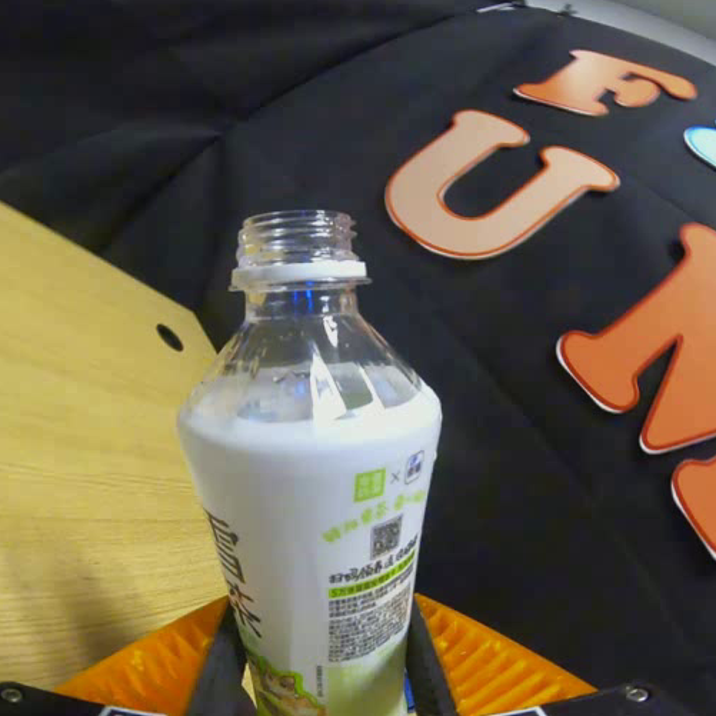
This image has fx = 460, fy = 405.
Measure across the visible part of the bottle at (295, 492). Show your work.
True size ≈ 5.0 cm
Opposite edges: (209, 517), (435, 454)
Apparent size = √((435 - 209)² + (517 - 454)²) = 235 px
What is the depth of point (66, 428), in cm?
34.8
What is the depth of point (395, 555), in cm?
9.4
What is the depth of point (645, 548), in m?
0.370
